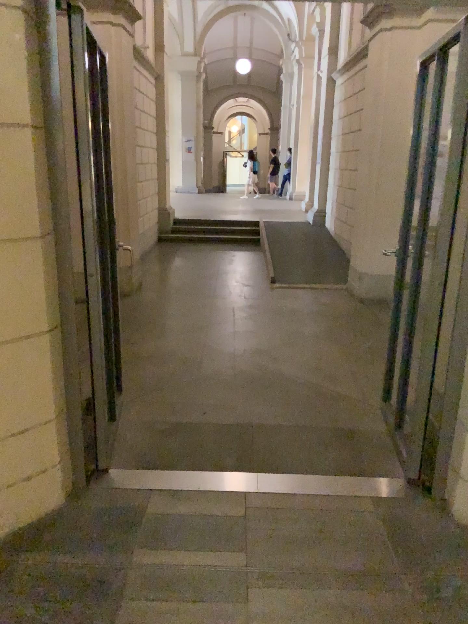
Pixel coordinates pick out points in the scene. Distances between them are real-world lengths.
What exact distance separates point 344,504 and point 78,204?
181 centimetres

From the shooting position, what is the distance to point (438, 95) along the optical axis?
2.51 meters

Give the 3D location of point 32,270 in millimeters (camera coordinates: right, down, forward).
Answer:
(-802, -138, 2062)

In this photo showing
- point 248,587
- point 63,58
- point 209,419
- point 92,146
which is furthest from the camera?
point 209,419

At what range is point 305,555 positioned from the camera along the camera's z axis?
2.08 metres

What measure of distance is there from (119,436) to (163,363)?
3.67 ft

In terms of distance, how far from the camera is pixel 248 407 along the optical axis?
334cm

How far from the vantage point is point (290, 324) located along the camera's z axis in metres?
4.95

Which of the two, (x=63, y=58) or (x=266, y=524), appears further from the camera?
(x=266, y=524)

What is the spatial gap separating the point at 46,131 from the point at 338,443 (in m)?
2.16

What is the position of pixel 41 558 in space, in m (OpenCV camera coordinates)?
(-0.75, 1.00, 2.04)

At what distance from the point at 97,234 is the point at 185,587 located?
1.49m

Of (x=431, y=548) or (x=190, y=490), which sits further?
(x=190, y=490)

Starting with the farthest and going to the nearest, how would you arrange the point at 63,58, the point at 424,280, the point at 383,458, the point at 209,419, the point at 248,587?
the point at 209,419 > the point at 383,458 > the point at 424,280 > the point at 63,58 > the point at 248,587

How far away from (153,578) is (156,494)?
508mm

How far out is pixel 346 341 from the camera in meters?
4.57

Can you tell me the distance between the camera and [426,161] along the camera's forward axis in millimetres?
2615

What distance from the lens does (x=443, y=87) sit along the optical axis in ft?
8.08

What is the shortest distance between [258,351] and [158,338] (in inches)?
35.3

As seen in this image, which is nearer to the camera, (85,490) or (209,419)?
(85,490)

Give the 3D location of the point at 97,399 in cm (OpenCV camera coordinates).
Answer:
(-66, 46, 252)

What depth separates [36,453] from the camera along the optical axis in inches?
87.4

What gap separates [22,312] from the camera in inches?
81.1
